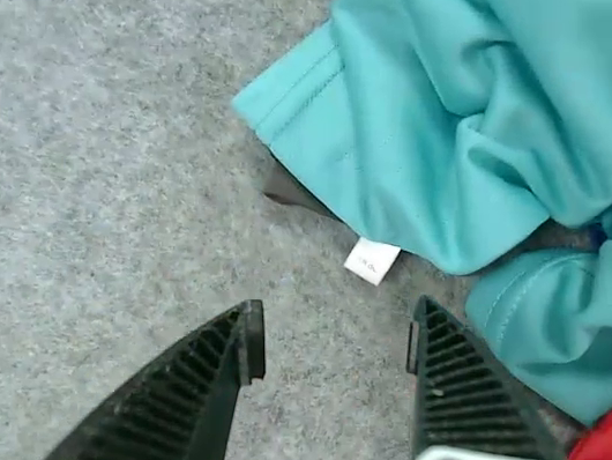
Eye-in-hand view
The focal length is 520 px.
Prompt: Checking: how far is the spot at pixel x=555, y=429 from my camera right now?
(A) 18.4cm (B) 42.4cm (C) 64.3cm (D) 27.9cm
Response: (A)

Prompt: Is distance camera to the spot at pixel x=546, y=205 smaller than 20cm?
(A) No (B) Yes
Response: (B)

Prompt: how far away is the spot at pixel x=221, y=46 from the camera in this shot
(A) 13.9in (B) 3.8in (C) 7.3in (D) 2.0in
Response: (C)

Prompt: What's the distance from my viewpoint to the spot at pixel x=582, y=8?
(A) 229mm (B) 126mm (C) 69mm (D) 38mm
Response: (B)

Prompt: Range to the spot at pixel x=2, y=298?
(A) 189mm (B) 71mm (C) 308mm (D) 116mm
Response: (A)

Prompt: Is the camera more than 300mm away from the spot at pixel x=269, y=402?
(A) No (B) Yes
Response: (A)

